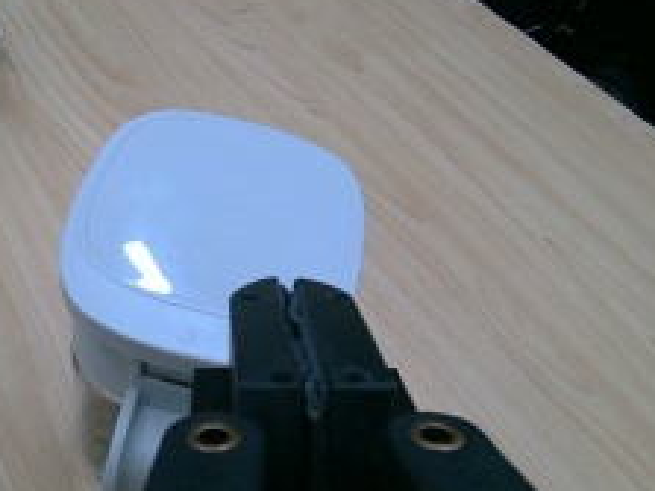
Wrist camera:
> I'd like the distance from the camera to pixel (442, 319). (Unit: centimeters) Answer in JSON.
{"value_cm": 32.3}
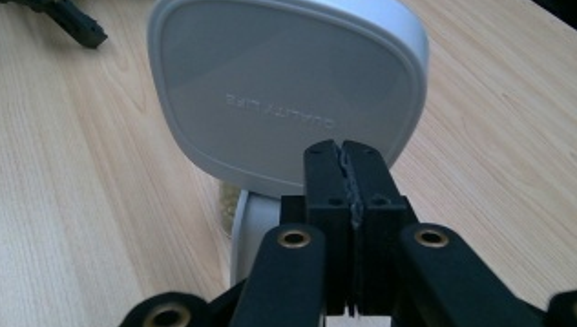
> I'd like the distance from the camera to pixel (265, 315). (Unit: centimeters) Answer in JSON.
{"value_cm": 5.6}
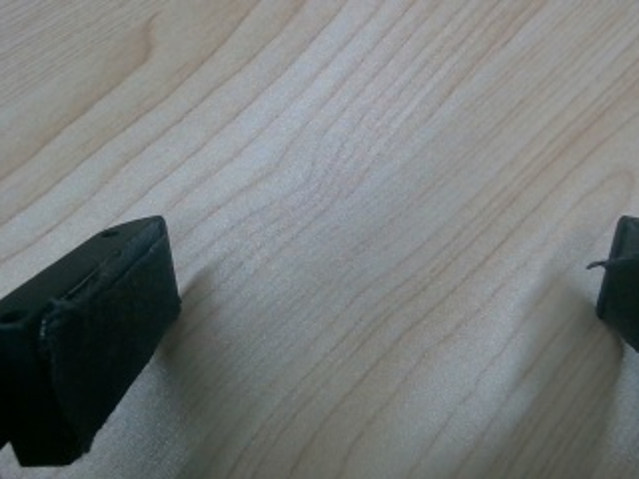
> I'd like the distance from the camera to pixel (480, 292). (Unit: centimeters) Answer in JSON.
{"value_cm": 9.8}
